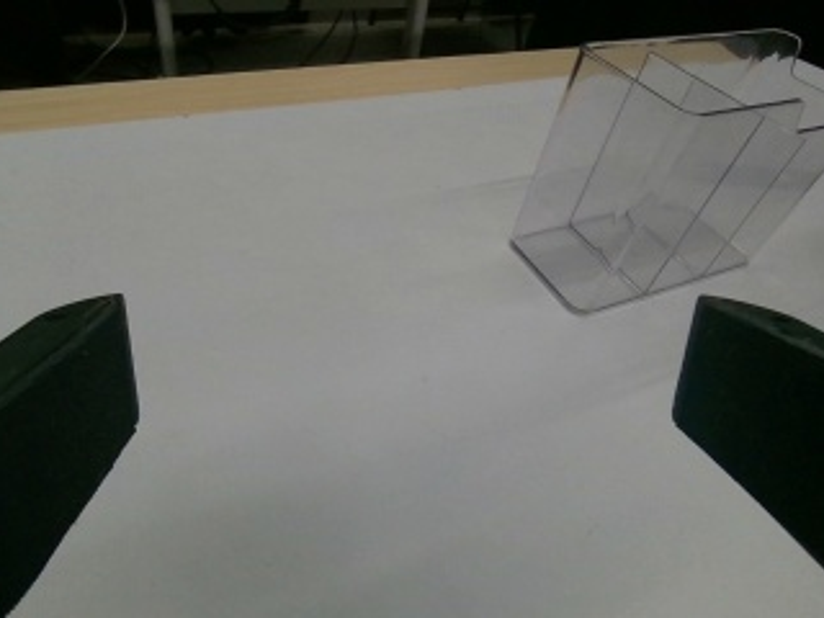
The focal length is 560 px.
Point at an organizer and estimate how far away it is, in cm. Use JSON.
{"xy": [696, 140], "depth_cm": 19.7}
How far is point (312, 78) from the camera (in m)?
0.44
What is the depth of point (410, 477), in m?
0.20
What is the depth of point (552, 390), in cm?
23.2
